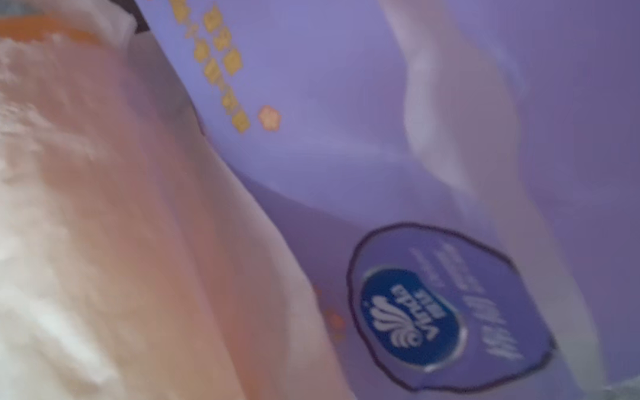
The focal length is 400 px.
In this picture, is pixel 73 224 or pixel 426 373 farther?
pixel 426 373

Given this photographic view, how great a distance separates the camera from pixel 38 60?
8.2 cm

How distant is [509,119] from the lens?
86mm

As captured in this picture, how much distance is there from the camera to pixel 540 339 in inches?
3.53

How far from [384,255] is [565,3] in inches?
2.11

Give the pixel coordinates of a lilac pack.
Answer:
[450, 144]

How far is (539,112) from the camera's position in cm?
8.6

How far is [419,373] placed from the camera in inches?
3.88

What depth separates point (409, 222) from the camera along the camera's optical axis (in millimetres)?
90

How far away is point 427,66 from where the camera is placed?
0.278 ft

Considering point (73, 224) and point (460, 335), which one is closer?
point (73, 224)

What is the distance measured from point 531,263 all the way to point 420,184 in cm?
2.6

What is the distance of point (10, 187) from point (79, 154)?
15mm

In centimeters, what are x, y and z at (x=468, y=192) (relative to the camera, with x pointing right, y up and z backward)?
(2.8, 0.1, -8.6)

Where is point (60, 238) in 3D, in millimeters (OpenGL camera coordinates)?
(-51, -7, -70)

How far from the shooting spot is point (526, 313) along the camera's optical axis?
0.089 m

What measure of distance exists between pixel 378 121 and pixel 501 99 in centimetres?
2.2
